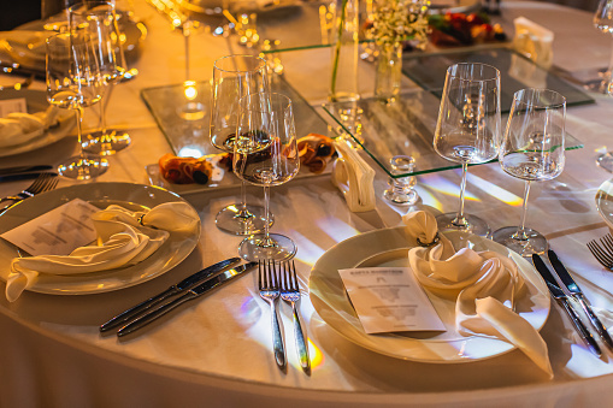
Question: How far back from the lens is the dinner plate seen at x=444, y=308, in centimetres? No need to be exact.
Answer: 117 centimetres.

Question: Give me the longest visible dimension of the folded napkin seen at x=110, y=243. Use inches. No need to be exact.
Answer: 9 inches.

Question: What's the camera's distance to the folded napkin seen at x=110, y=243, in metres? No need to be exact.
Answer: 1.22 metres.

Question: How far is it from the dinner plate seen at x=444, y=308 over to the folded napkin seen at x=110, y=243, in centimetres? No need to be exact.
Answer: 40 centimetres.

